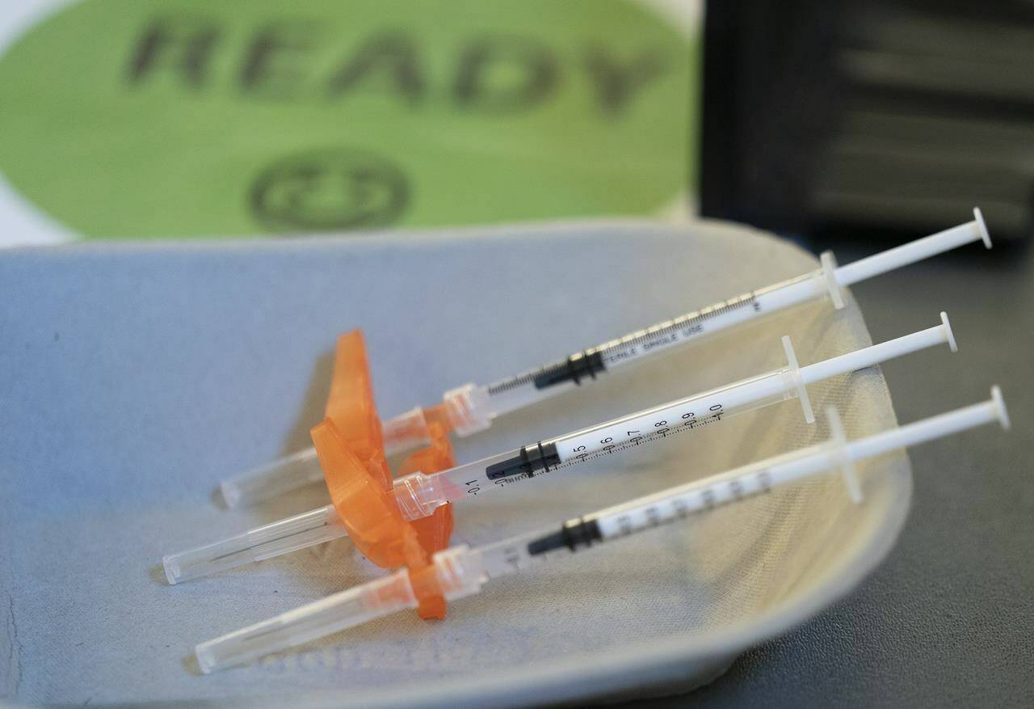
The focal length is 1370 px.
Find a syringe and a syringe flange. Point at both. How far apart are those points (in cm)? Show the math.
Syringe: at (579, 535), depth ≈ 26.8 cm
Syringe flange: at (797, 380), depth ≈ 27.4 cm
Difference in the image plane ≈ 5.3 cm
Depth difference = 27.4 - 26.8 = 0.6 cm
Distance = sqrt(difference in the image plane^2 + depth difference^2) = sqrt(5.3^2 + 0.6^2) = 5.3 cm
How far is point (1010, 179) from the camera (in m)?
0.40
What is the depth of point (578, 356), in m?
0.31
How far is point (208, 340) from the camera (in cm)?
31.4
